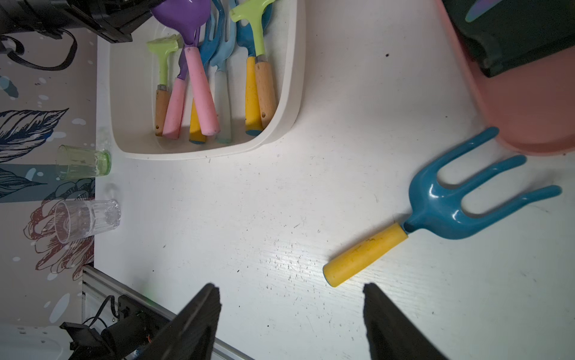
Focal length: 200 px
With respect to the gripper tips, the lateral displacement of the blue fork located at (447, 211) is 6 inches right.
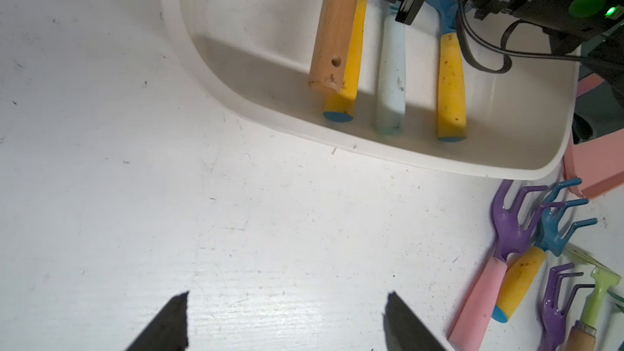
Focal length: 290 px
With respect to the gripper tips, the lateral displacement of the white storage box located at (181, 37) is 2 inches left.
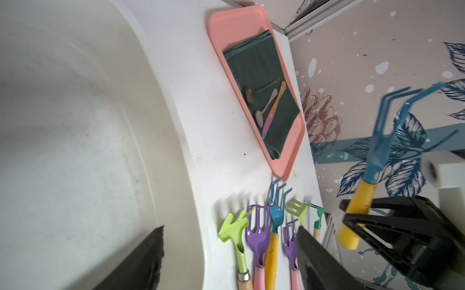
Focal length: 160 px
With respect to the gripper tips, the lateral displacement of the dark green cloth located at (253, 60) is 2 inches right.
